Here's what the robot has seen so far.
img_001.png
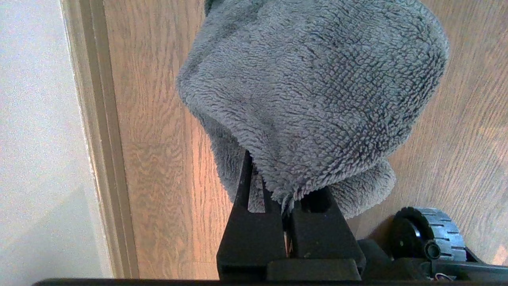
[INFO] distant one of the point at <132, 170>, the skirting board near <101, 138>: the point at <132, 170>
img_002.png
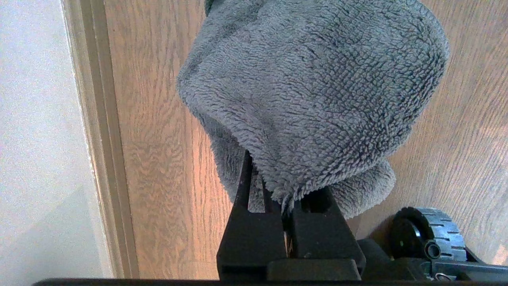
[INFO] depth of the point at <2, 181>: 31.6 cm
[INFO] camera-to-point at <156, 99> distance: 46.7 cm
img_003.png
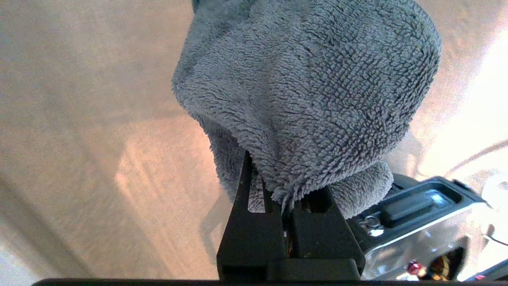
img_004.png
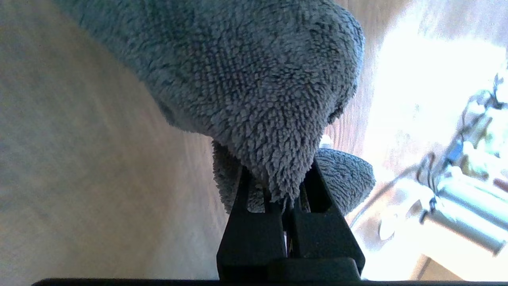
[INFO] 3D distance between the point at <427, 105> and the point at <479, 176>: 73.6 cm
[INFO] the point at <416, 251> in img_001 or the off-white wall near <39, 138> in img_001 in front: the off-white wall near <39, 138> in img_001
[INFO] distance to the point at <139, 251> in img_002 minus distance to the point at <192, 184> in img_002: 9.1 cm
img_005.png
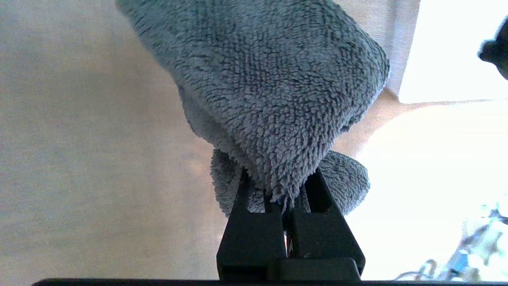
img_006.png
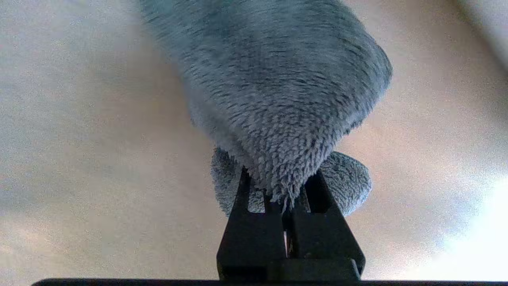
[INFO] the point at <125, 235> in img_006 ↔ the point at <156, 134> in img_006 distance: 9.3 cm
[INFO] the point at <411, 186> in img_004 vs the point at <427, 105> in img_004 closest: the point at <427, 105> in img_004
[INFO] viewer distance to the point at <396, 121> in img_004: 52.9 cm
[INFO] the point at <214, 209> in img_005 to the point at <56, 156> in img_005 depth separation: 11.9 cm
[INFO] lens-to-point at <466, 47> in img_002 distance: 42.2 cm
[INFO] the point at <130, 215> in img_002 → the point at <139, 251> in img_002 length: 11.9 cm
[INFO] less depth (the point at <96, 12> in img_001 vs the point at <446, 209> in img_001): the point at <96, 12> in img_001
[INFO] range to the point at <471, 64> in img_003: 56.7 cm
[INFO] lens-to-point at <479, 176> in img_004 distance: 105.3 cm
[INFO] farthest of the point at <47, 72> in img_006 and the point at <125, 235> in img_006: the point at <125, 235> in img_006
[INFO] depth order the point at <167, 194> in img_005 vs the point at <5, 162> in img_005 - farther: the point at <167, 194> in img_005
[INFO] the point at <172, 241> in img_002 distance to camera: 62.2 cm
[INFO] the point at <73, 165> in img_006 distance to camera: 19.7 cm
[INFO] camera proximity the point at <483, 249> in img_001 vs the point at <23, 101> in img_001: the point at <23, 101> in img_001
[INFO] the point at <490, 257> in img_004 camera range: 99.5 cm
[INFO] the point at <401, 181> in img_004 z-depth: 70.4 cm
